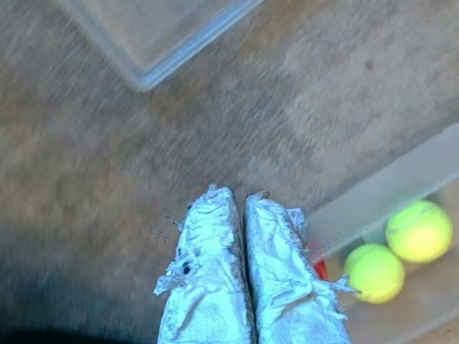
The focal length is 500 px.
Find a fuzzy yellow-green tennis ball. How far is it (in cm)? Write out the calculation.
Location: (421, 229)
Endpoints: (393, 251), (448, 215)
Size in the image = sqrt((448 - 393)^2 + (251 - 215)^2) = 66 px
Physical size ≈ 6.3 cm
Depth = focal length * physical size / size in the image = 500 * 6.3 / 66 = 47.7 cm
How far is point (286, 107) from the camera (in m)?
0.475
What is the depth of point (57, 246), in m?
0.548
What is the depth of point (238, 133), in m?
0.487
